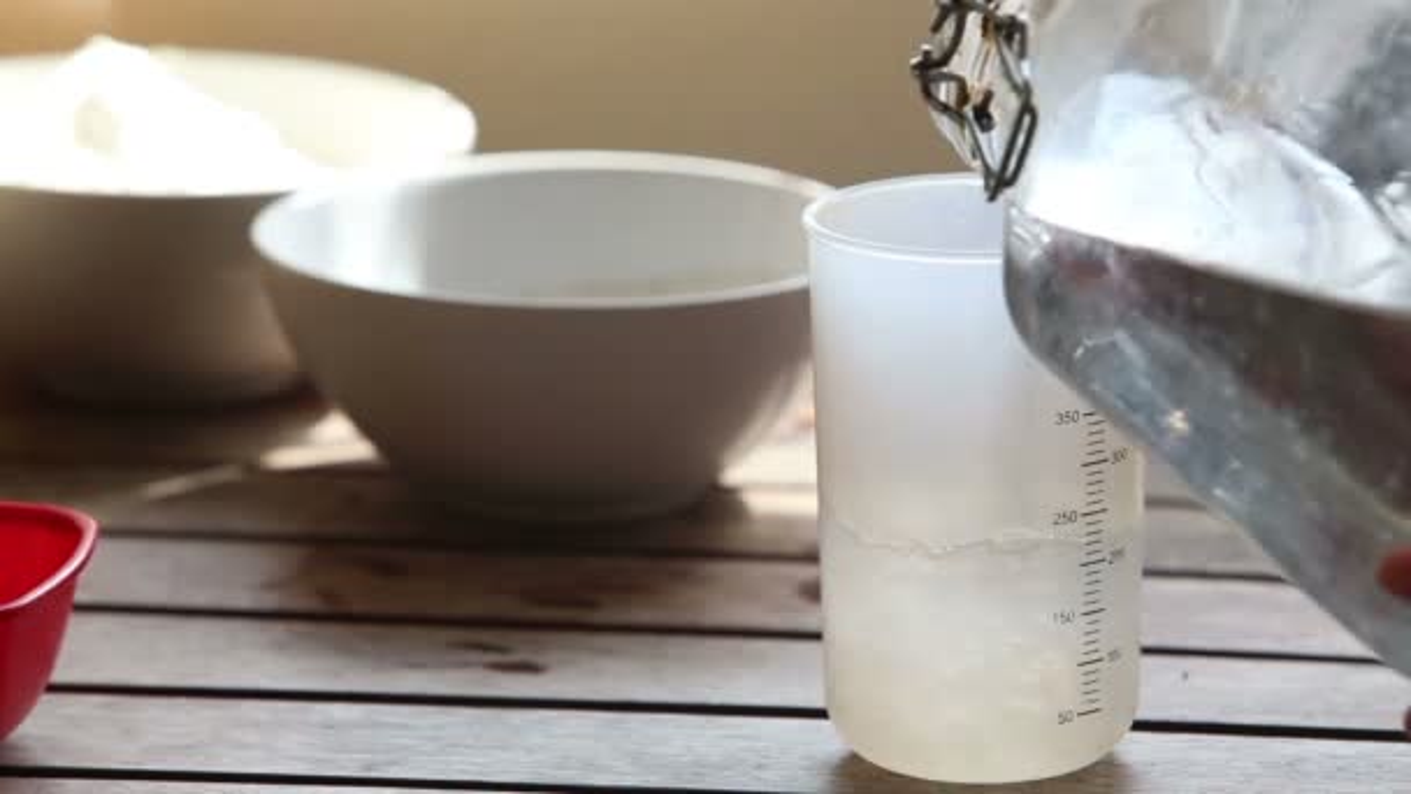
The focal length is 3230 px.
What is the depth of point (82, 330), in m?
1.014
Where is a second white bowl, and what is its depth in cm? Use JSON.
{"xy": [553, 323], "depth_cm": 90.0}
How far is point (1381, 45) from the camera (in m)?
0.692
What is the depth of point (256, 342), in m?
1.031
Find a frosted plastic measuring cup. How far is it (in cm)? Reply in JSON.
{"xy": [964, 507], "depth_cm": 76.5}
